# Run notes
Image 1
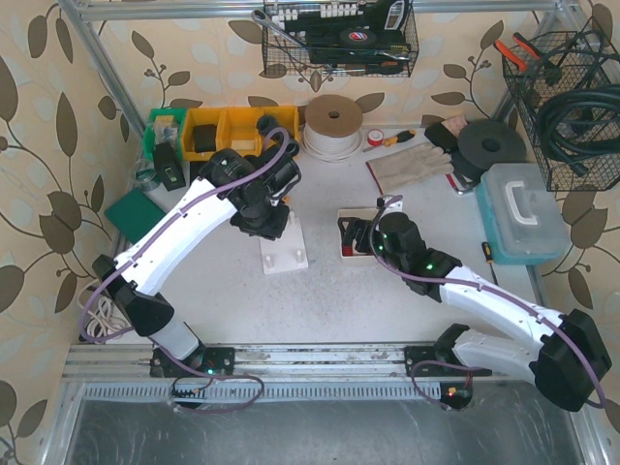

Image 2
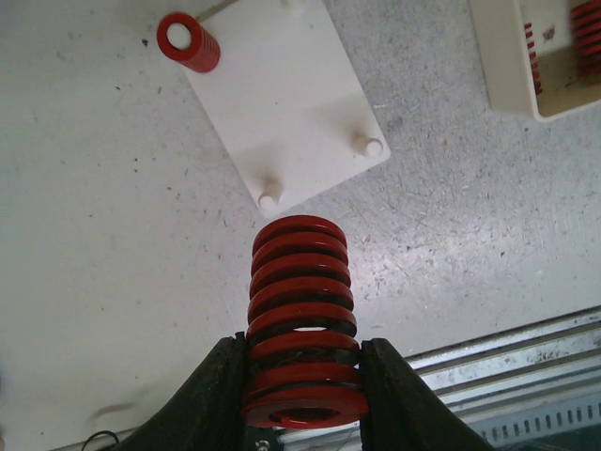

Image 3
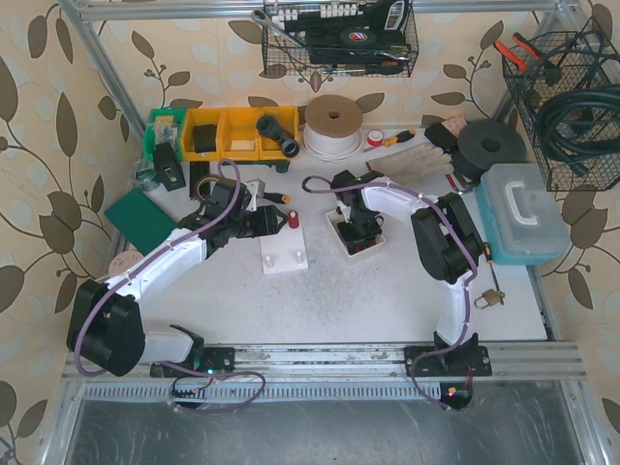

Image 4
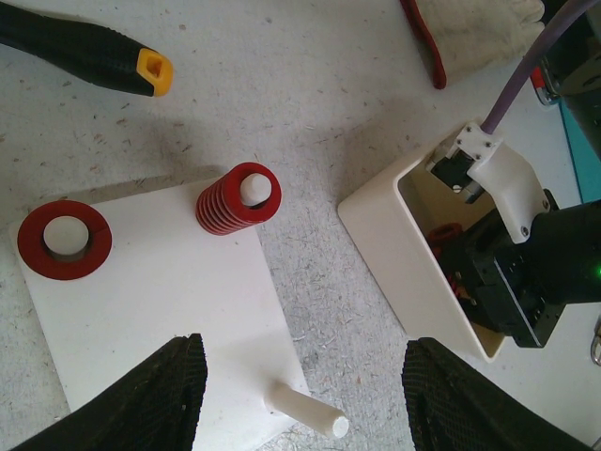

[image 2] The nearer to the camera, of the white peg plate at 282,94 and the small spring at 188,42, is the small spring.
